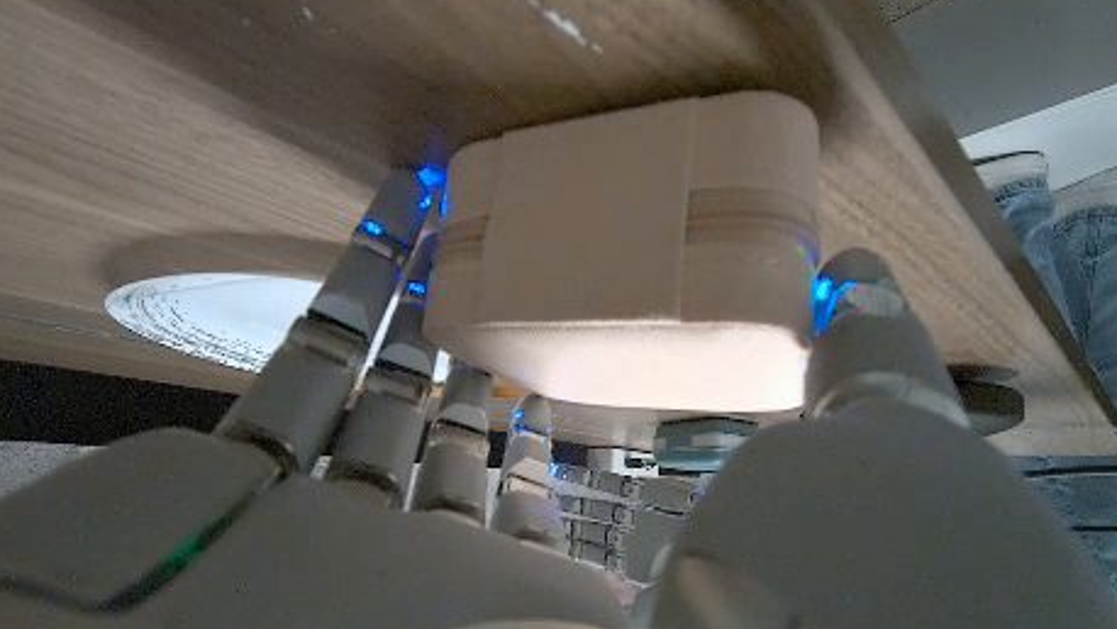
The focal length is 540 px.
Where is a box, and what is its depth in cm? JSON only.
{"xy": [623, 247], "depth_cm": 10.8}
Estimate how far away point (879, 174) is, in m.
0.146
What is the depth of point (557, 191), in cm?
11.6
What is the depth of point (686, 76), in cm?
11.2
